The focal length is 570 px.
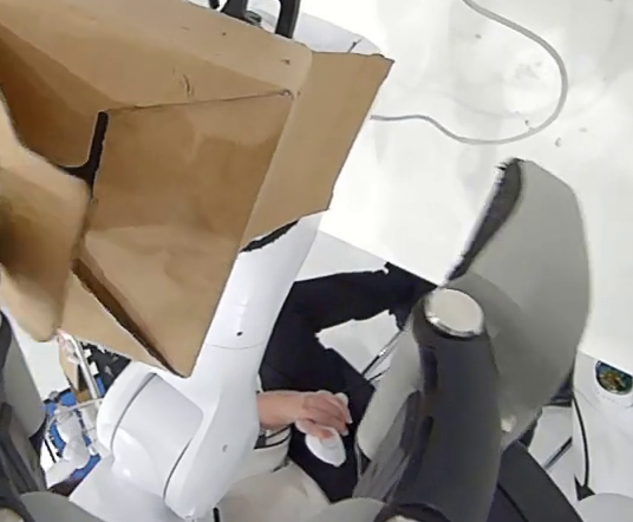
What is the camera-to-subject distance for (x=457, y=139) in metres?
0.439

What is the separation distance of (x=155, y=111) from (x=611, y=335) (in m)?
0.383

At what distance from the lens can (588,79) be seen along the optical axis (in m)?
0.334

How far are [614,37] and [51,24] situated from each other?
30.5cm

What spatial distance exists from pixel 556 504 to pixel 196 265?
0.086m

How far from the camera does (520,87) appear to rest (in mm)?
373

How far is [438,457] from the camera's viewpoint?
0.080 metres

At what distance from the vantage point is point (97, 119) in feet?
0.395

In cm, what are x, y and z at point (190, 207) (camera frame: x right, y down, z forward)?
(-3.1, -1.2, 13.1)

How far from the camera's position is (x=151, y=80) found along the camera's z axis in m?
0.117

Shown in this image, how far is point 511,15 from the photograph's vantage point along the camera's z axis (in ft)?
1.149

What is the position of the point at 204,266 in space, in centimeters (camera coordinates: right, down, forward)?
(-2.8, 0.2, 13.8)

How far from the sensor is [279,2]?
22.5 centimetres

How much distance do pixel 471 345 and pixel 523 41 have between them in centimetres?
31.8

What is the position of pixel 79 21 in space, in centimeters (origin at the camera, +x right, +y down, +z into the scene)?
(-5.3, -5.2, 11.3)

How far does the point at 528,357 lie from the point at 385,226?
0.475m

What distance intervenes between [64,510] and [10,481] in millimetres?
11

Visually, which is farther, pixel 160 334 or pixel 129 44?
pixel 160 334

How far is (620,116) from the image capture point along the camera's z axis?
33.0 centimetres
